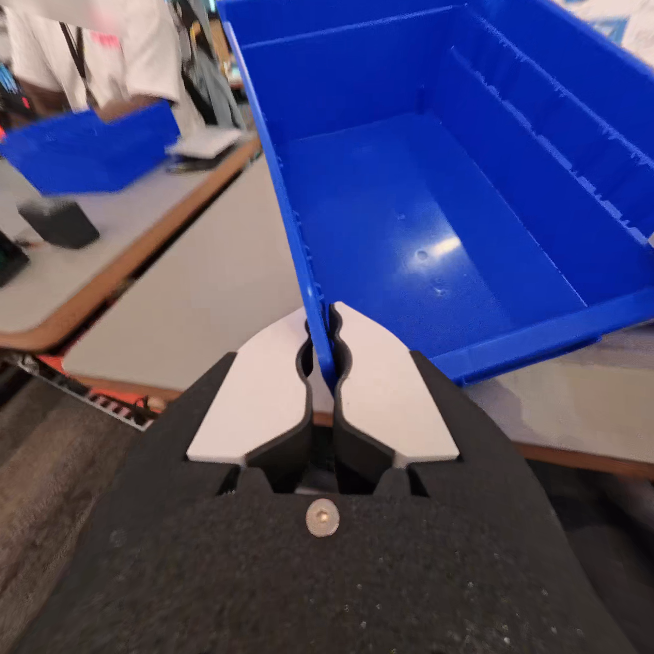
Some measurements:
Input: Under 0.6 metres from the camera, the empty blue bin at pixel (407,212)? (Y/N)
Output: Y
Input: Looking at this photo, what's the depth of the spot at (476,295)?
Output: 20.9 centimetres
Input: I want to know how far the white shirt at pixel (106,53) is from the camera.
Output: 80.2 centimetres
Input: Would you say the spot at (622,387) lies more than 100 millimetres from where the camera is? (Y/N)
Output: Y
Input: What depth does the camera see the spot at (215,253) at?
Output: 43.1 centimetres
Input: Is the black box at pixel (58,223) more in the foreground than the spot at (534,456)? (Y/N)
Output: N
